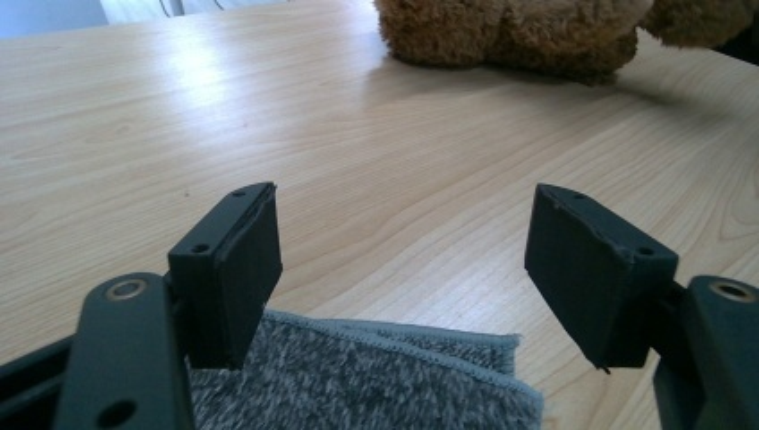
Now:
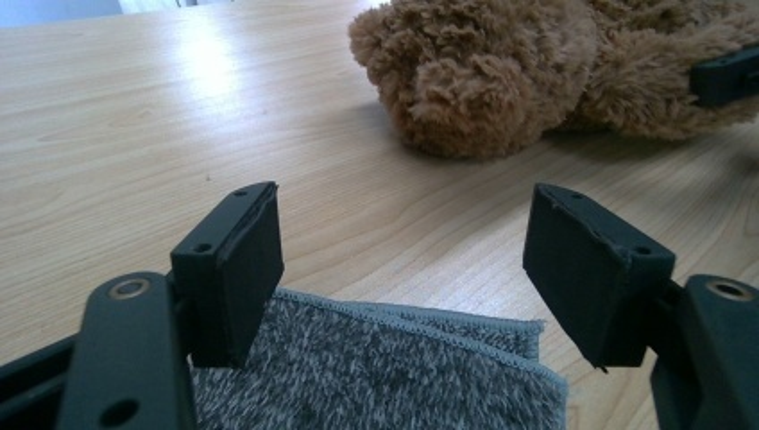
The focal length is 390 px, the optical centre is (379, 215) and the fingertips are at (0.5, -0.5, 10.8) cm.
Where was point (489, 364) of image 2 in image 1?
[465, 380]
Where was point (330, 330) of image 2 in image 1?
[306, 349]
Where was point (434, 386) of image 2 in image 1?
[410, 404]
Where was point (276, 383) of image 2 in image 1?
[251, 406]
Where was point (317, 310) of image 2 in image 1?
[294, 329]
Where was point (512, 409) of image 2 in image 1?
[488, 425]
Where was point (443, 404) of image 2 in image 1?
[419, 422]
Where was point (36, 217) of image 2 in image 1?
[9, 238]
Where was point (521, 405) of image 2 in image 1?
[497, 422]
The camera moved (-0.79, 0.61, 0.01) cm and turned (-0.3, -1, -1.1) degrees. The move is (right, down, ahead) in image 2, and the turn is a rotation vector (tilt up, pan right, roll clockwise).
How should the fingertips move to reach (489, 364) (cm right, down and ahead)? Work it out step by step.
Same point in image 1: (465, 380)
Lens distortion: small
Without the rotation = (465, 380) rotated by (0.3, 1, 1.1) degrees = (469, 380)
Shift in x = 469 - 489 = -20 px
Pixels from centre = 469 - 379 = 90 px
Depth = (focal length * move right - pixels from centre * move ahead) / shift = (390 * (-0.79) - 90 * 0.01) / (-20) = (-308.1 - 0.9) / (-20) = -309 / (-20) = 15.4 cm
Right of the camera = (x - centre x) * depth / focal length = (489 - 379) * 15.4 / 390 = 4.3 cm
Down from the camera = (y - centre y) * depth / focal length = (364 - 215) * 15.4 / 390 = 5.9 cm
From the fingertips = (right, down, depth) - fingertips = (4.3, 5.9, 15.4) - (0.5, -0.5, 10.8) = (3.8, 6.4, 4.6) cm
Between the fingers? no
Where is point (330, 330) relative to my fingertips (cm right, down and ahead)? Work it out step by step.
Same point in image 1: (306, 349)
Lens distortion: small
Without the rotation = (306, 349) rotated by (0.3, 1, 1.1) degrees = (311, 345)
Shift in x = 311 - 330 = -19 px
Pixels from centre = 311 - 379 = -68 px
Depth = (focal length * move right - pixels from centre * move ahead) / shift = (390 * (-0.79) - (-68) * 0.01) / (-19) = (-308.1 - (-0.68)) / (-19) = -307.42 / (-19) = 16.2 cm
Right of the camera = (x - centre x) * depth / focal length = (330 - 379) * 16.2 / 390 = -2.0 cm
Down from the camera = (y - centre y) * depth / focal length = (330 - 215) * 16.2 / 390 = 4.8 cm
From the fingertips = (right, down, depth) - fingertips = (-2.0, 4.8, 16.2) - (0.5, -0.5, 10.8) = (-2.5, 5.3, 5.4) cm
Between the fingers? no
